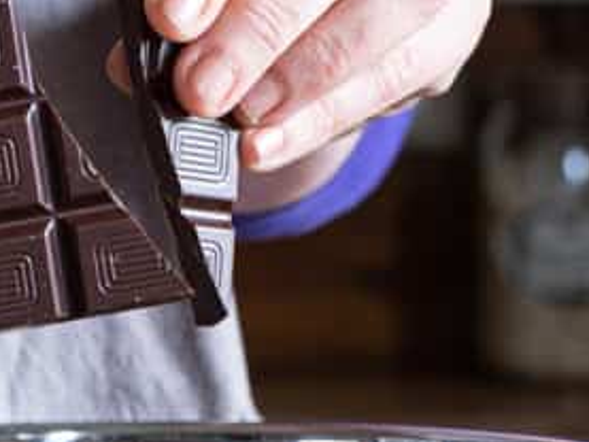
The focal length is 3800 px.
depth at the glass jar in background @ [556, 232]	71.7 inches
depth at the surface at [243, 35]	31.9 inches
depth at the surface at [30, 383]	38.2 inches
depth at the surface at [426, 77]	34.1 inches
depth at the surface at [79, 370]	38.3 inches
